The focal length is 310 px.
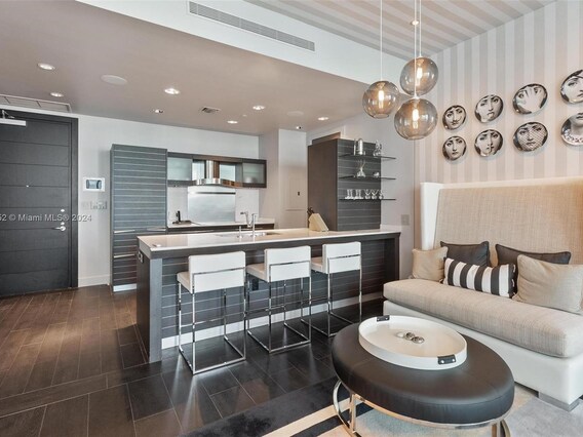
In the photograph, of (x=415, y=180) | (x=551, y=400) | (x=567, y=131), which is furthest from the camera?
(x=415, y=180)

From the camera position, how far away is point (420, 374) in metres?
1.48

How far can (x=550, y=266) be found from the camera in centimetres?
241

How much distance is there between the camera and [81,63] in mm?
3074

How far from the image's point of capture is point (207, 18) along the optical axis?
2612 mm

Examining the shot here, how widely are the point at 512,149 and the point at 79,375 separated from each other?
14.4 ft

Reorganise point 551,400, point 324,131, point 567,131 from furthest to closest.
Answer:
point 324,131, point 567,131, point 551,400

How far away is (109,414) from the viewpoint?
190 centimetres

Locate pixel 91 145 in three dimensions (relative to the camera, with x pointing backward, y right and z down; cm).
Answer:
(-495, -321, -118)

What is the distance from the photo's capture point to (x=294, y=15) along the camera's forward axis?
3.01 metres

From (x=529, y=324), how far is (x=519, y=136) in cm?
194

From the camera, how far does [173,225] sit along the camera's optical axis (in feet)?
17.5

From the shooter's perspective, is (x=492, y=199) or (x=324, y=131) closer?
(x=492, y=199)

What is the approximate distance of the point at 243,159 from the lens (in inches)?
239

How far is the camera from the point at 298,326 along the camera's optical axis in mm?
3347

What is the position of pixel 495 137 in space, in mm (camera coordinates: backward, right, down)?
(-3326, 2163, -856)

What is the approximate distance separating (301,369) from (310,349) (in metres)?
0.37

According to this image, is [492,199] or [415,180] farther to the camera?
[415,180]

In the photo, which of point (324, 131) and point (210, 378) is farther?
point (324, 131)

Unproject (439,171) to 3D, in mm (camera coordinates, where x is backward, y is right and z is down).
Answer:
(-3893, 1846, -582)

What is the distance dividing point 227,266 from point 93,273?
143 inches

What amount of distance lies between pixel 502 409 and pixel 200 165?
5.47m

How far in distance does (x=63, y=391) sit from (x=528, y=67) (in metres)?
4.82
